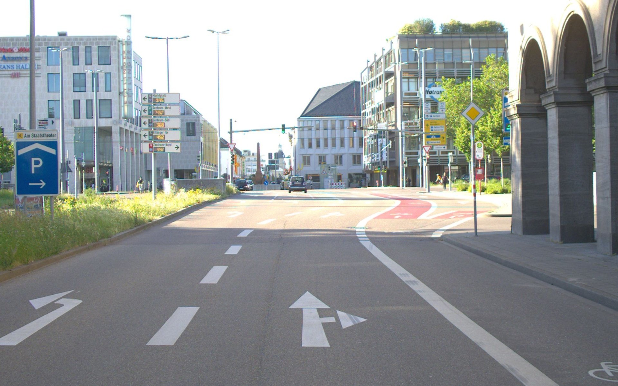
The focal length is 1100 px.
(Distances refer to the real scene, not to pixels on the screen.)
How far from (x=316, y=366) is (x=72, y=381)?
1.98 m

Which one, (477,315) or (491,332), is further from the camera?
(477,315)

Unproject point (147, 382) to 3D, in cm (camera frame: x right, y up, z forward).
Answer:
(-120, -145, 830)

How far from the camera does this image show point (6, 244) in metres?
18.2

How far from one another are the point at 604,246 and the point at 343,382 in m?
14.1

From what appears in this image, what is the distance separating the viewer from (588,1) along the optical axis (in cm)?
2045

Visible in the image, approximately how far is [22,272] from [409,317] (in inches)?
269

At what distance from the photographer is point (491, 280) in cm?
1655

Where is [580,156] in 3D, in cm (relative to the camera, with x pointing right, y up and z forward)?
(555, 65, 2235)

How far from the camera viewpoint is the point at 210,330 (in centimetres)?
1107

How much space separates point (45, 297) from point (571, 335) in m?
6.70

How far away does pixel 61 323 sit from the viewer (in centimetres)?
1145

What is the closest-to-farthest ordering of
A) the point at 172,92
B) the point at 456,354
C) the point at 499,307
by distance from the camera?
the point at 456,354
the point at 499,307
the point at 172,92

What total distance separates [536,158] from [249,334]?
16386 mm

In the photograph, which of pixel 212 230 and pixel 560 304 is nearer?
pixel 560 304

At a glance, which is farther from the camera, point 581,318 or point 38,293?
point 38,293

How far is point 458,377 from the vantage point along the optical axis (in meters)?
8.67

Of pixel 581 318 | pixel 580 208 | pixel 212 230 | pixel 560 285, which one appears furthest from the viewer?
pixel 212 230

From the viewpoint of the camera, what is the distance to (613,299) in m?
13.2

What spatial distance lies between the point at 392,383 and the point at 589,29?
15.0 meters

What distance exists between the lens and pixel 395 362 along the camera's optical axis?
30.4ft

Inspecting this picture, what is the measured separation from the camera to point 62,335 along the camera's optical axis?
416 inches

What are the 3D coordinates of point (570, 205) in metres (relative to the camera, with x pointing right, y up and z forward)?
(5.35, -0.32, 22.37)
